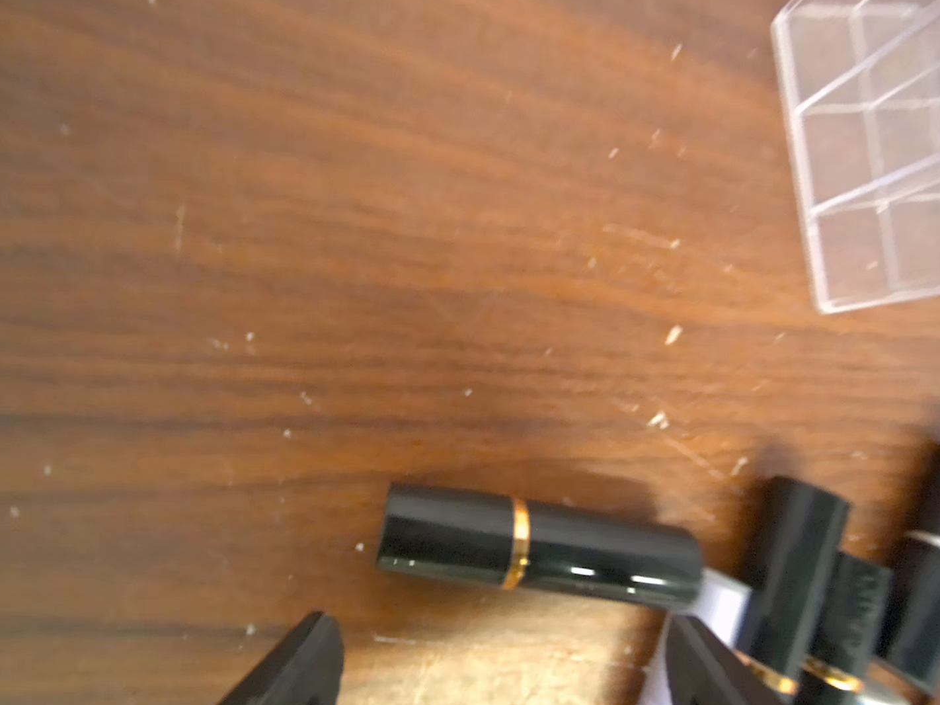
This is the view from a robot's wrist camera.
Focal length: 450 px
Question: Give the true size of the black gold-banded lipstick located at column 459, row 536 along its longest axis.
Answer: 0.080 m

